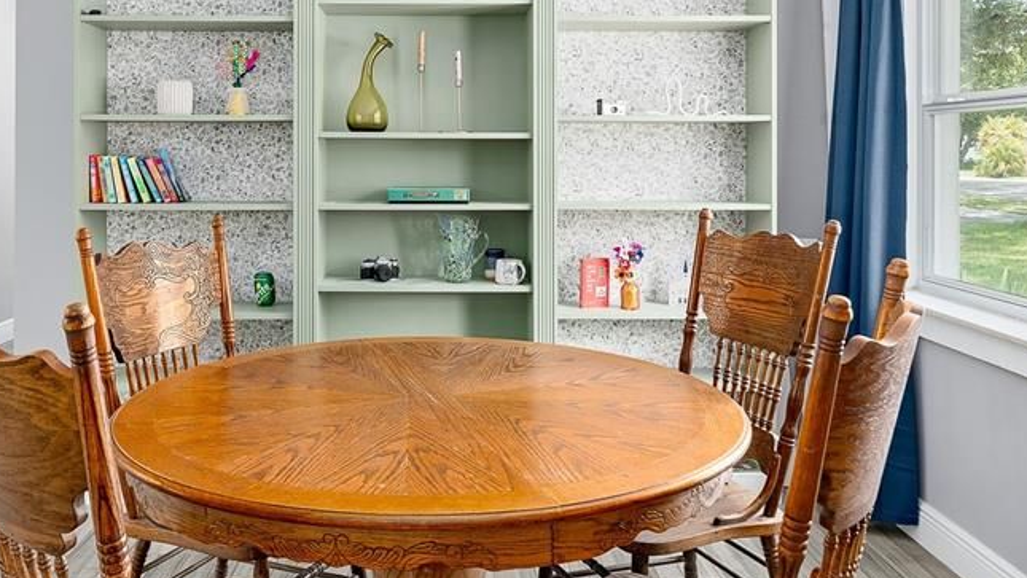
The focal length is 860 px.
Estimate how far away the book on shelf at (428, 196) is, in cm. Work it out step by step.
Edges: (385, 195), (471, 195)
True span ≈ 33.6 cm
Apparent span = 471 − 385 = 86 px
Depth = focal length × true span ÷ apparent span = 860 × 33.6 ÷ 86 = 336.0 cm
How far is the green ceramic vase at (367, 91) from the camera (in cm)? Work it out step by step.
Edges: (377, 31), (370, 133)
True span ≈ 40.2 cm
Apparent span = √((377 − 370)² + (133 − 31)²) = 102 px
Depth = focal length × true span ÷ apparent span = 860 × 40.2 ÷ 102 = 338.9 cm
